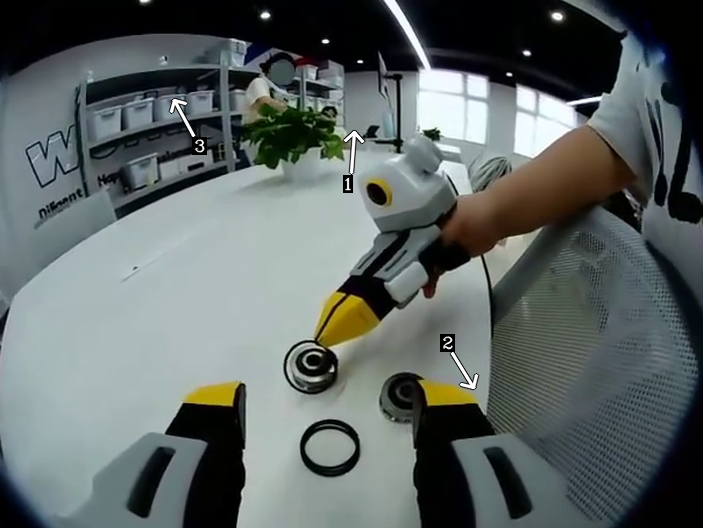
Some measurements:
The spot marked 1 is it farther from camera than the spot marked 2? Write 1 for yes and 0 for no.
1
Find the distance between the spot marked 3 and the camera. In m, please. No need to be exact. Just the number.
1.36
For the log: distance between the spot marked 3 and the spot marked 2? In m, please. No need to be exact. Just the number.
2.53
